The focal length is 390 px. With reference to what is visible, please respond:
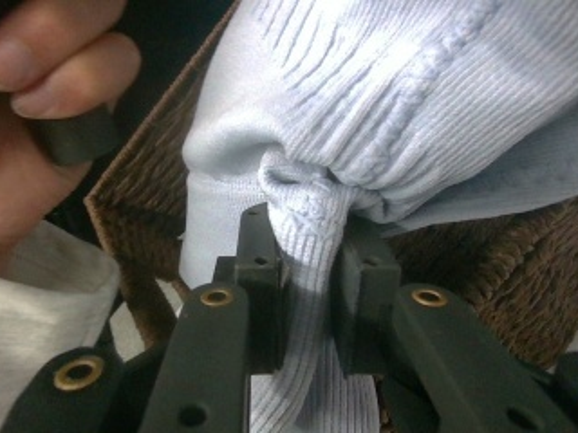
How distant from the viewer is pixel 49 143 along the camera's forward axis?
115 mm

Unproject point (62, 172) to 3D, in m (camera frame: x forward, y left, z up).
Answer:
(0.129, 0.078, 0.015)

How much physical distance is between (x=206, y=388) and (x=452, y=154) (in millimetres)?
64

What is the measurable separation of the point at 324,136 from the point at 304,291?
32 mm

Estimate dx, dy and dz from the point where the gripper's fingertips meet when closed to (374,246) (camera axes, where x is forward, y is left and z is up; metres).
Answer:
(-0.030, -0.017, 0.000)

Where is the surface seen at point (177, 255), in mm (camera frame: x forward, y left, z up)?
(317, 92, -32)

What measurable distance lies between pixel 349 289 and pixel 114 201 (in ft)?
0.869

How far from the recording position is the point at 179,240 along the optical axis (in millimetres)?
346

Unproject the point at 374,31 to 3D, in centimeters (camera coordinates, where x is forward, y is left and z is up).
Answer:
(7.9, -1.7, 3.7)

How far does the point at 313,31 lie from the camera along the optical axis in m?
0.082

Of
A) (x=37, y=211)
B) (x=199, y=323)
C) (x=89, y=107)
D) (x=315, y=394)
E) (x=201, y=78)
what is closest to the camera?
(x=199, y=323)

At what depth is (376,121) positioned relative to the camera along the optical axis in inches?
3.15

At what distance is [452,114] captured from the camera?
7.8 centimetres

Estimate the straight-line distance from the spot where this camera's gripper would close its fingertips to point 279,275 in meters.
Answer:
0.035

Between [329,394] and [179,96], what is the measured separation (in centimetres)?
26.0

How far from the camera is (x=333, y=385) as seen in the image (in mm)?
87

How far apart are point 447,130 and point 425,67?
0.042 ft

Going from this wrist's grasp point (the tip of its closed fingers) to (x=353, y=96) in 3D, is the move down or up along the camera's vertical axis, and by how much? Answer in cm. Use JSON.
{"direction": "up", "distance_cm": 3.1}

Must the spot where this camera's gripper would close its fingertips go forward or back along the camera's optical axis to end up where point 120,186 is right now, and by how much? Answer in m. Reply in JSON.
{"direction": "forward", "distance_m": 0.182}

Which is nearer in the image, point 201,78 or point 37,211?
point 37,211

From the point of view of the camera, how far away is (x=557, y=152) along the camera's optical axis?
0.094 meters

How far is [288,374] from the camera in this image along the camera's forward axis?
0.082 metres

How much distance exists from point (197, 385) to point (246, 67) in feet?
0.224

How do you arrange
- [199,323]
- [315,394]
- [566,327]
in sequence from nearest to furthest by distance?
[199,323], [315,394], [566,327]

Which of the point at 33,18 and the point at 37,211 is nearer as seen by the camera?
the point at 33,18

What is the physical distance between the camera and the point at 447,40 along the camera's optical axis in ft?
0.249
